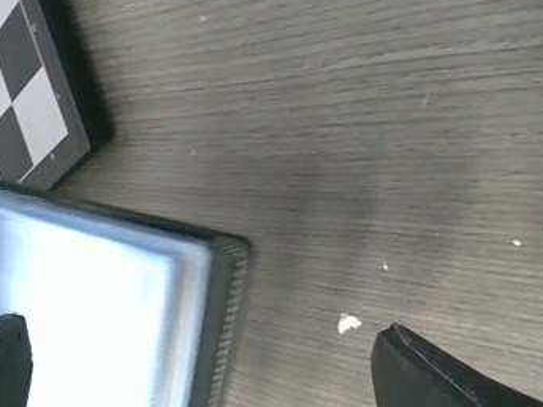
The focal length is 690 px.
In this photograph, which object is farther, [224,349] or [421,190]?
[421,190]

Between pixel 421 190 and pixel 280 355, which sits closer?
pixel 421 190

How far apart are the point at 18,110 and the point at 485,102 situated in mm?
229

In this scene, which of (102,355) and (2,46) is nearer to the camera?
(102,355)

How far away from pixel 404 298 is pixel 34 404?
123mm

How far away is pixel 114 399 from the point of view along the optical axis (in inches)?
7.54

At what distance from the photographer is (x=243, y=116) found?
26.8 cm

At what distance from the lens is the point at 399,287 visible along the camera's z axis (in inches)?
9.05

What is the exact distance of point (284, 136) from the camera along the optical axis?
10.06 inches

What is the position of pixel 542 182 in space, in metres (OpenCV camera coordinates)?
(0.075, -0.005, 0.198)

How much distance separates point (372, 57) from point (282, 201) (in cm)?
6.3

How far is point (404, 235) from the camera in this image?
0.227m

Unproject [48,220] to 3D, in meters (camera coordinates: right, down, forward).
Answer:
(-0.059, 0.005, 0.177)

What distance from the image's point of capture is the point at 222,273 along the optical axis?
182mm

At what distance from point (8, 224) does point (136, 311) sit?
0.041 meters

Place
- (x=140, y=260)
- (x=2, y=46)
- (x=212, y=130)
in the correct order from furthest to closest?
(x=2, y=46)
(x=212, y=130)
(x=140, y=260)

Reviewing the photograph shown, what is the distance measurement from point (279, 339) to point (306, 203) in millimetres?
56

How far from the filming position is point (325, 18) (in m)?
0.239

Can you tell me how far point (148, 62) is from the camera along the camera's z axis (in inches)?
11.83

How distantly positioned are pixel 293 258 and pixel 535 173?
93 mm

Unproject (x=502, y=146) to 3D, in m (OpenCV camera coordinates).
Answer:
(0.066, -0.016, 0.204)

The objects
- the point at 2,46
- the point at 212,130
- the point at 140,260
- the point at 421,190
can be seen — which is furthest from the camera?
the point at 2,46

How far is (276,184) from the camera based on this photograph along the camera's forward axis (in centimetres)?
26.0
